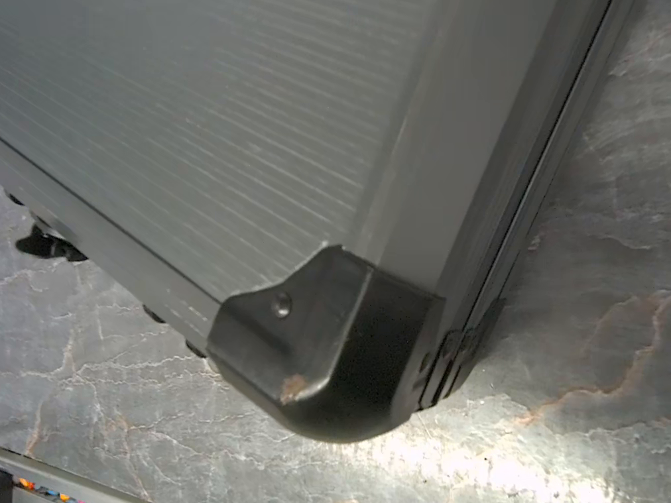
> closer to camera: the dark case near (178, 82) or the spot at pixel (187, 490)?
the dark case near (178, 82)
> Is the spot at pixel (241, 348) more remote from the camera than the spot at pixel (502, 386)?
no
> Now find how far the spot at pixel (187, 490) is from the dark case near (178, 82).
~22.2 cm
